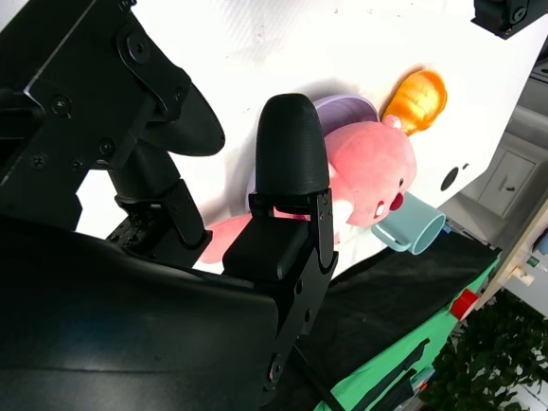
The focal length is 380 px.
Query: Range to the spot at pixel (473, 206), in inches?
Result: 88.0 inches
Query: How far away does the spot at pixel (351, 323) sit from the point where this was shot, in inches?
Result: 37.4 inches
Query: Give me the range from the camera to the spot at pixel (443, 383). In inches, please.
Result: 153.0 inches
